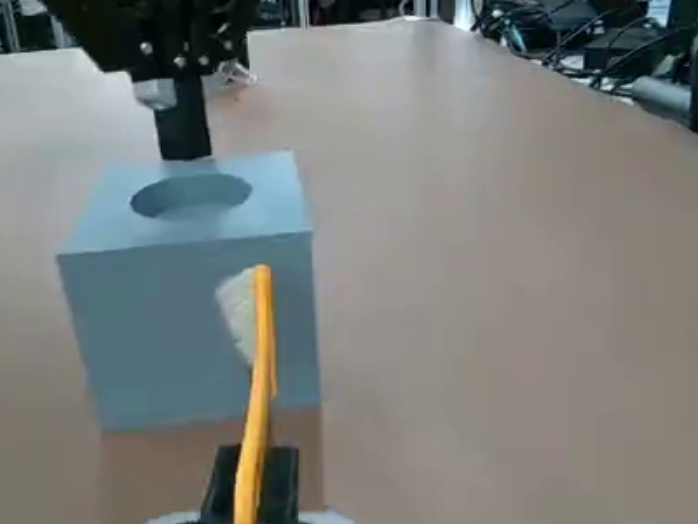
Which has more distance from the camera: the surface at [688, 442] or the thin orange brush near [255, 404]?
The surface at [688, 442].

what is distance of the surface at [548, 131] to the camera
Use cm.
61.4 cm.

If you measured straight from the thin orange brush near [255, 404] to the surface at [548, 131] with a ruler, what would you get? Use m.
0.522 m.

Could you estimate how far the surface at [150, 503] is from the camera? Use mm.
232 mm.

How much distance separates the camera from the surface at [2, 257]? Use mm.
422 mm.

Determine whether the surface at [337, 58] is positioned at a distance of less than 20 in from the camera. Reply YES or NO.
NO.

